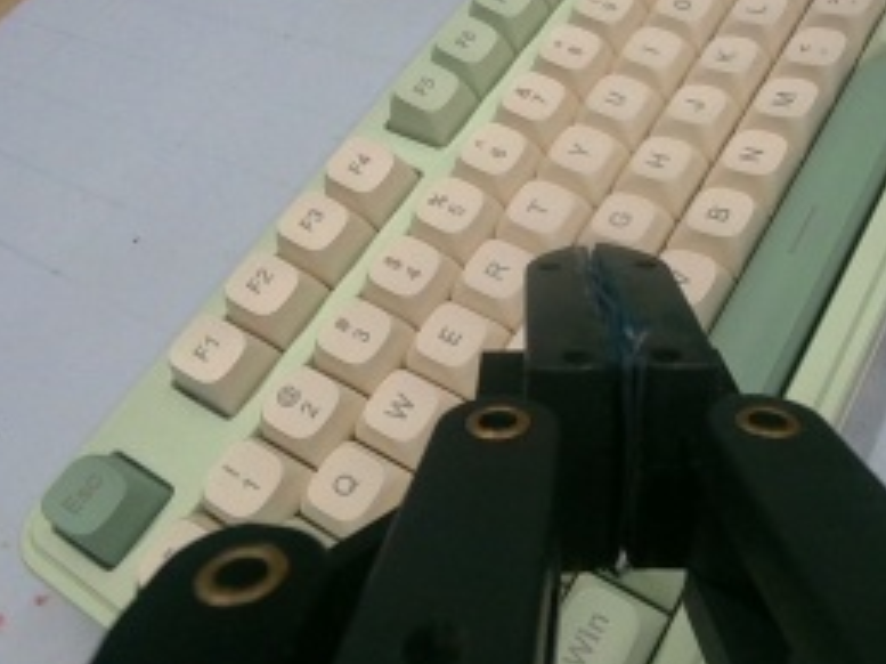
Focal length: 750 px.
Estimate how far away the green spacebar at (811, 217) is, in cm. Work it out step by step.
Actual span ≈ 1.8 cm
Endpoints: (780, 202), (854, 239)
Span in pixels = sqrt((854 - 780)^2 + (239 - 202)^2) = 83 px
Distance = focal length * actual span / span in pixels = 750 * 1.8 / 83 = 16.3 cm
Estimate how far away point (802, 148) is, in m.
0.174
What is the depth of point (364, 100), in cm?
25.4
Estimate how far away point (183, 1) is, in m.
0.309
